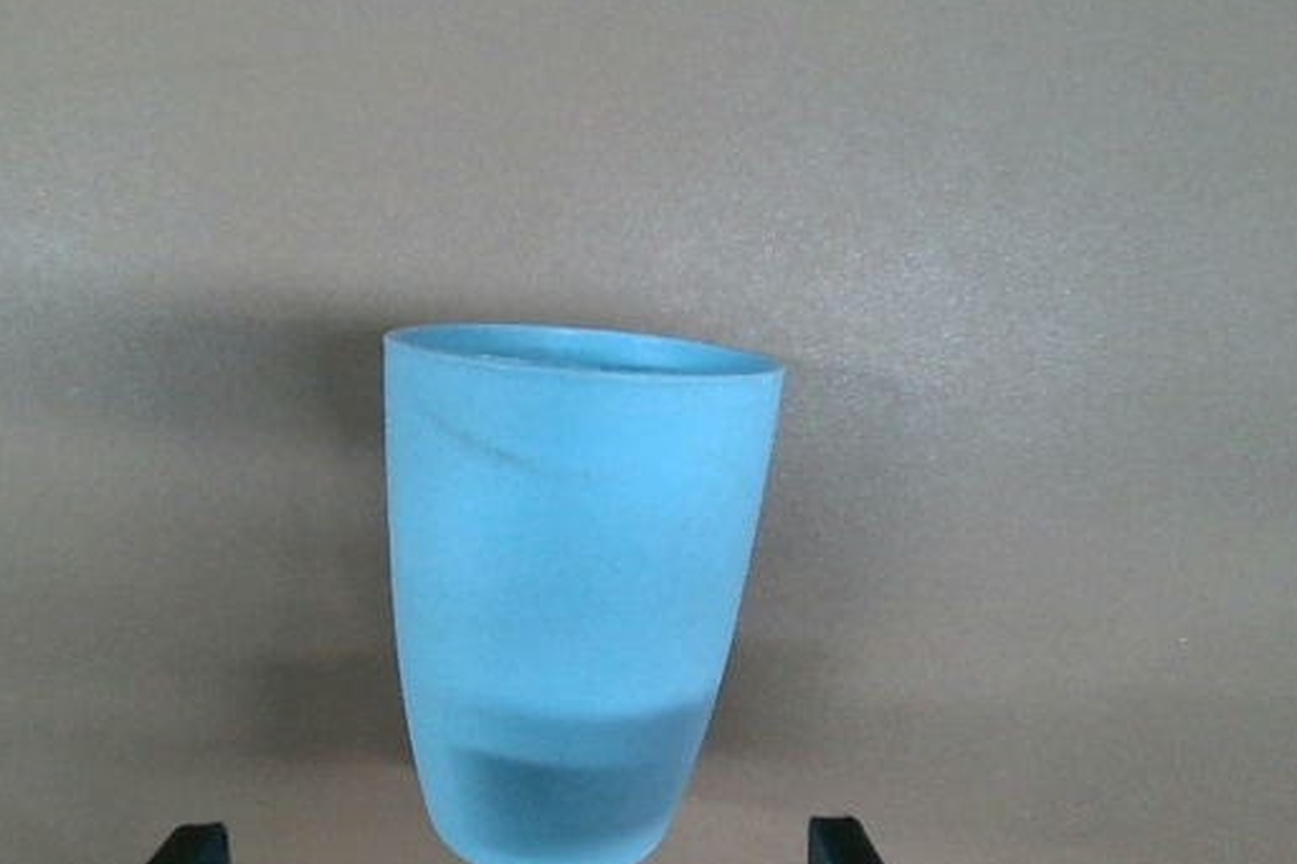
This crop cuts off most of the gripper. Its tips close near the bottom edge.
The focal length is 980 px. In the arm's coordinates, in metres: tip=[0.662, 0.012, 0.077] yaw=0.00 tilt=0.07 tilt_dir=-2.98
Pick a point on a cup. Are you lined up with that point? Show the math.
Cup: pixel (576, 601)
Going straight down, the gripper lands at: (535, 785)
Error right in the image ≈ 0.009 m
Error up in the image ≈ 0.038 m
Image right, in the arm's axes = (cos(yaw), sin(yaw)) = (cos(0.00), sin(0.00)) = (1.000, 0.000)
Image up, in the arm's axes = (-sin(yaw), cos(yaw)) = (0.000, 1.000)
Move = error right · image right + error up · image up = 0.009 · (1.000, 0.000) + 0.038 · (0.000, 1.000) = (0.009, 0.038) m
Target = tip + move = (0.662, 0.012) + (0.009, 0.038) = (0.671, 0.050) m
Length of the move = √(0.009² + 0.038²) = 0.039 m
Lined up (within 0.02 m)? 0.039 ≥ 0.02, so no
